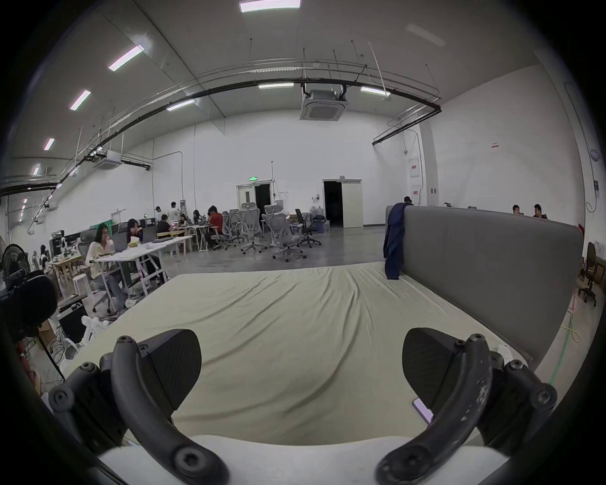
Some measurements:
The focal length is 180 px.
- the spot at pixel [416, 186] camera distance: 674.2 cm.
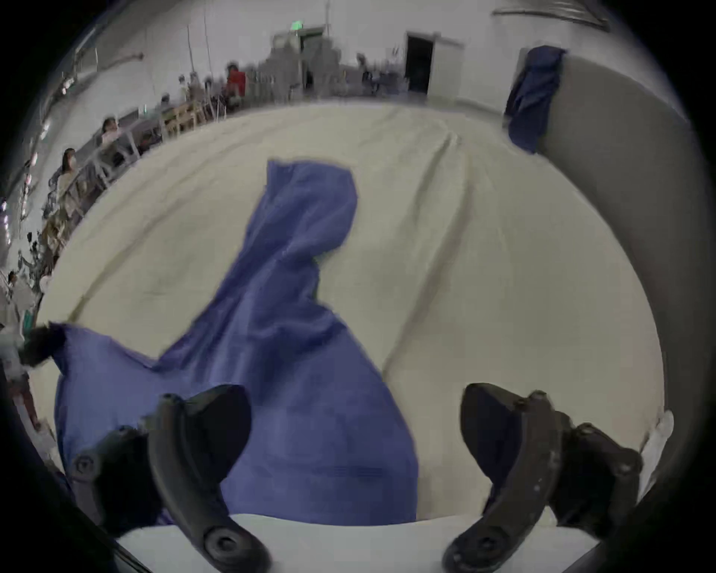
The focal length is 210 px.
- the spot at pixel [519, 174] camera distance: 35.8 cm.
